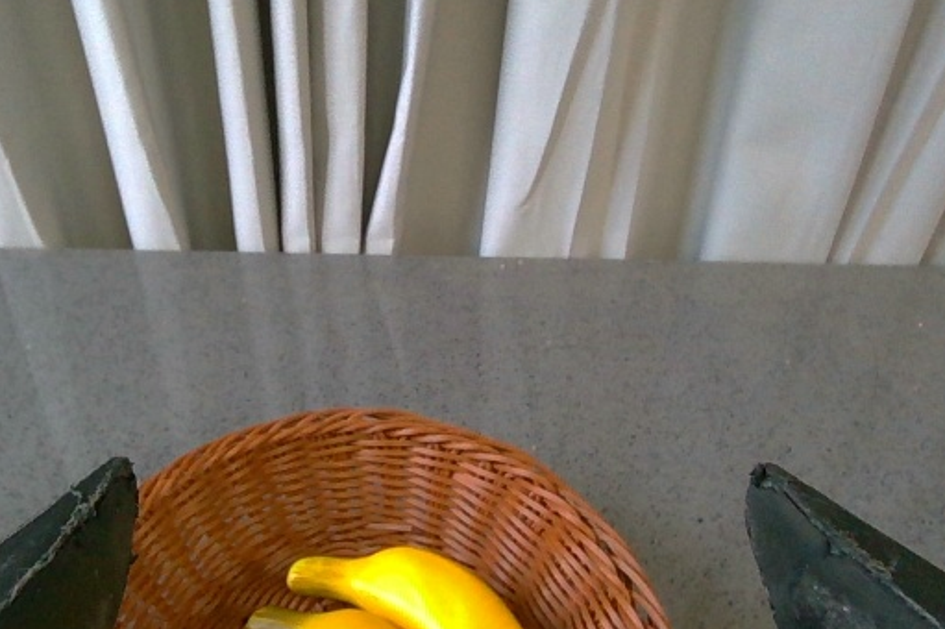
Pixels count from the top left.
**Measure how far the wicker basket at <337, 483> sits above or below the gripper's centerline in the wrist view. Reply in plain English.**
In the eye-in-hand camera, the up/down gap between the gripper's aim and the wicker basket is 184mm down.

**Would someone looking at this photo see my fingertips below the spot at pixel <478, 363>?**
Yes.

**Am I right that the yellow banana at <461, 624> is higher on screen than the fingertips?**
No.

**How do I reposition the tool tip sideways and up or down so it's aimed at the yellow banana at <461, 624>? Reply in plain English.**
To line the gripper up with the yellow banana at <461, 624>, it should move 22mm to the right and 171mm down.

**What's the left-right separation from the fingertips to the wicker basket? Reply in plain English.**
The left/right gap between the gripper fingers and the wicker basket measures 30mm to the left.

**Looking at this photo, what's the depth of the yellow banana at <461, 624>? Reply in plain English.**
The yellow banana at <461, 624> is at a depth of 279mm.

